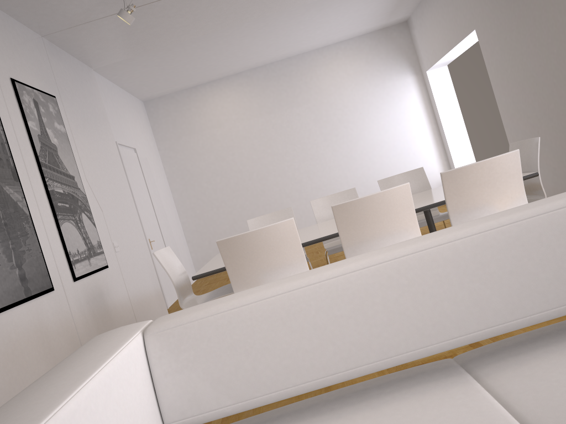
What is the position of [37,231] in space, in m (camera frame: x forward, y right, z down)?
(3.78, -1.89, 0.23)

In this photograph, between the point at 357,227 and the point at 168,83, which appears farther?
the point at 168,83

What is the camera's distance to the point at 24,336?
127 inches

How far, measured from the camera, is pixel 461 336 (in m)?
1.17

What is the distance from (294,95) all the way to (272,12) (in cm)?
304

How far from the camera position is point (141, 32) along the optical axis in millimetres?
5640

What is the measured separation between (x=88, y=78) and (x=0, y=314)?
3.78 m

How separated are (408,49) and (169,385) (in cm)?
906

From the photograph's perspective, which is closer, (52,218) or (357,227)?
(357,227)

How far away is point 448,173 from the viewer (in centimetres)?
282

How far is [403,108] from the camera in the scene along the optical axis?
9.22m

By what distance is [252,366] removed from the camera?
3.87ft

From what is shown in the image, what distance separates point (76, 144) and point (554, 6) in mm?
5020

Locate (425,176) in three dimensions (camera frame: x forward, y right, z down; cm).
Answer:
(484, 141, -25)

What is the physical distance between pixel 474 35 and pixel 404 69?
2209 millimetres

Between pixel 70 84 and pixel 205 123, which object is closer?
pixel 70 84

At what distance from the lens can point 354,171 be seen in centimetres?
925

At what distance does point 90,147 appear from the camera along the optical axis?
5396mm

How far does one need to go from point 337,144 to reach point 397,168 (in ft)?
4.02

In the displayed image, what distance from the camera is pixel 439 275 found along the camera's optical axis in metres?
1.19

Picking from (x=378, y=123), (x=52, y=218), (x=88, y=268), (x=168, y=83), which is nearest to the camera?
(x=52, y=218)

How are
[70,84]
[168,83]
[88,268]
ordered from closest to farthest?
[88,268] < [70,84] < [168,83]

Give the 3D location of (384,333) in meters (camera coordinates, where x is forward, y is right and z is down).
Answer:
(1.17, 0.24, 0.32)
